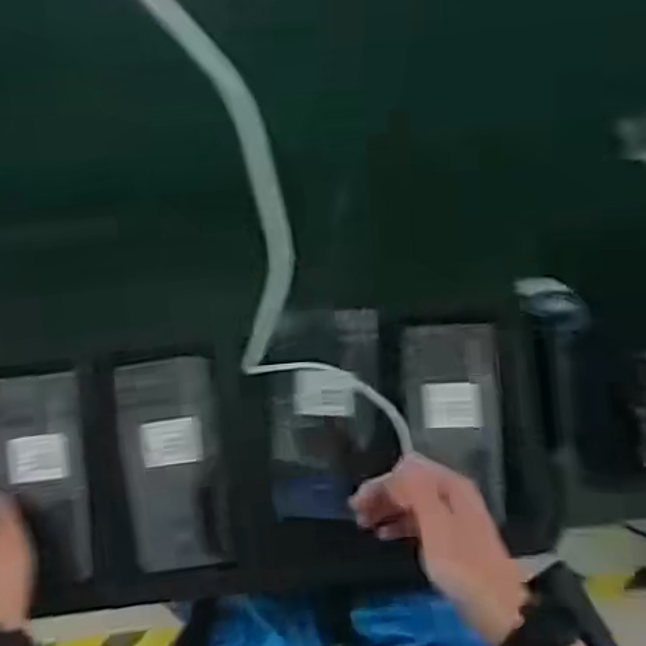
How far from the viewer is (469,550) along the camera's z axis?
52.4 cm

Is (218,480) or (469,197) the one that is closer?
(218,480)

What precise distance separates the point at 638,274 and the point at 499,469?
326 millimetres

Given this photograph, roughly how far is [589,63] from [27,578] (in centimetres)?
68.3

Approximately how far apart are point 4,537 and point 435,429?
0.34m

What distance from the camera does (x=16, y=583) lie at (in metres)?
0.53

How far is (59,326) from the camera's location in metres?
0.66

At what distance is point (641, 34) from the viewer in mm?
774

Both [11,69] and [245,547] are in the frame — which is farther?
[11,69]

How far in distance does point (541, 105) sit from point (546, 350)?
28.2 centimetres

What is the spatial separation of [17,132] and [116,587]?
52.3 cm

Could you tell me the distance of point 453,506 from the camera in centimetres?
54.1

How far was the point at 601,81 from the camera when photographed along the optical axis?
807mm

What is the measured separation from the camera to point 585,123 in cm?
82.9

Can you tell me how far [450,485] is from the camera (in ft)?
1.80

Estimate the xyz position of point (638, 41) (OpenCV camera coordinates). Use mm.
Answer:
(288, -258, 778)

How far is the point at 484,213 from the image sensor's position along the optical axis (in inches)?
34.48

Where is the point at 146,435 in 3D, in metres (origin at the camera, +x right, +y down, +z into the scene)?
(-0.145, 0.093, 0.635)

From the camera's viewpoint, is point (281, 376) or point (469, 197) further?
point (469, 197)

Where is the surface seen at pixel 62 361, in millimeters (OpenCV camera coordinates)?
(-220, 33, 650)

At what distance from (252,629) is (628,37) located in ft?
2.06
